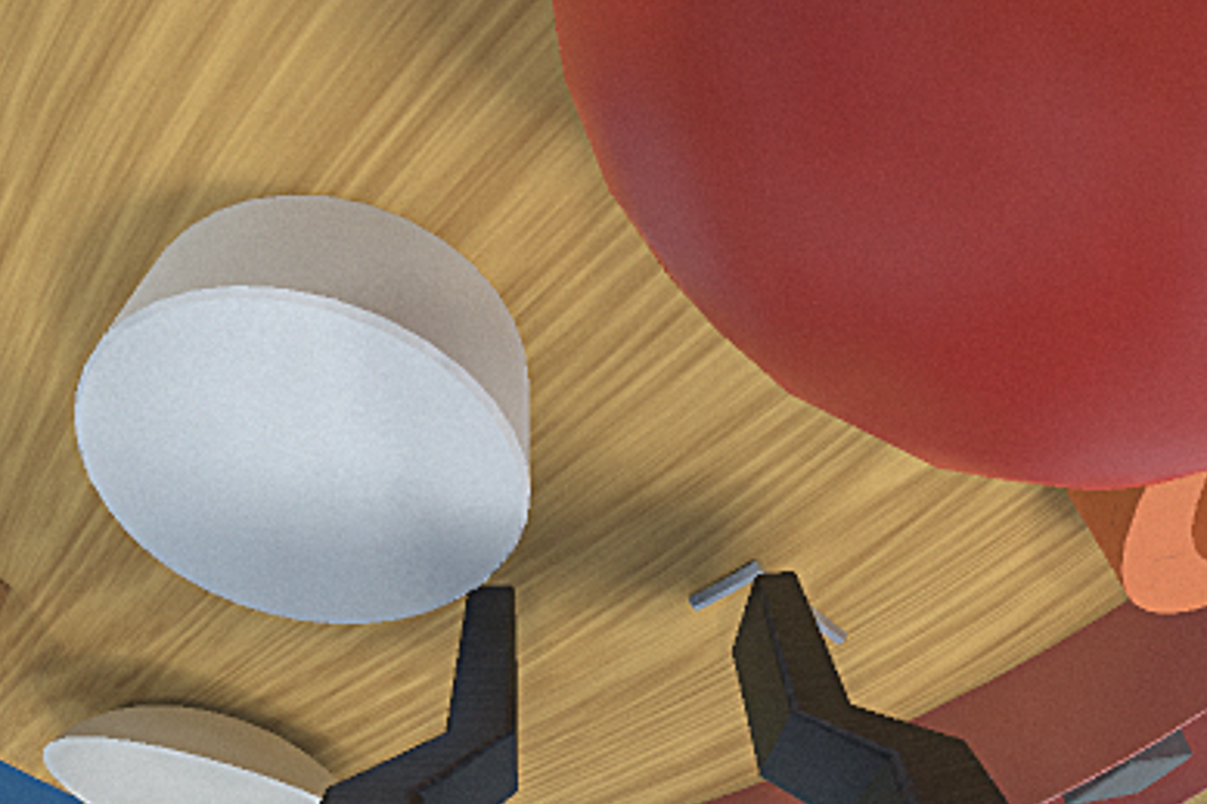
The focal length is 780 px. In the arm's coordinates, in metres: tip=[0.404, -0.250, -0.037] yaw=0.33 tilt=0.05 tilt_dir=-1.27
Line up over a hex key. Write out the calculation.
Hex key: at (743, 575)
Going straight down, the gripper lands at: (623, 557)
Gap right in the image ~ 0.021 m
Gap up in the image ~ -0.004 m
Image right, in the arm's axes = (cos(yaw), sin(yaw)) = (cos(0.33), sin(0.33)) = (0.946, 0.324)
Image up, in the arm's axes = (-sin(yaw), cos(yaw)) = (-0.324, 0.946)
Move = gap right * image right + gap up * image up = 0.021 * (0.946, 0.324) + (-0.004) * (-0.324, 0.946) = (0.021, 0.003) m
New position = tip + move = (0.404, -0.250) + (0.021, 0.003) = (0.425, -0.247) m
Distance to move = sqrt(0.021**2 + 0.003**2) = 0.021 m
Already lined up (within 0.02 m)? 0.021 >= 0.02, so no
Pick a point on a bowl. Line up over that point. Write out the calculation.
Bowl: at (193, 790)
Going straight down, the gripper lands at: (623, 557)
Gap right in the image ~ -0.111 m
Gap up in the image ~ -0.109 m
Image right, in the arm's axes = (cos(yaw), sin(yaw)) = (cos(0.33), sin(0.33)) = (0.946, 0.324)
Image up, in the arm's axes = (-sin(yaw), cos(yaw)) = (-0.324, 0.946)
Move = gap right * image right + gap up * image up = -0.111 * (0.946, 0.324) + (-0.109) * (-0.324, 0.946) = (-0.070, -0.139) m
New position = tip + move = (0.404, -0.250) + (-0.070, -0.139) = (0.334, -0.389) m
Distance to move = sqrt((-0.070)**2 + (-0.139)**2) = 0.156 m
Already lined up (within 0.02 m)? 0.156 >= 0.02, so no
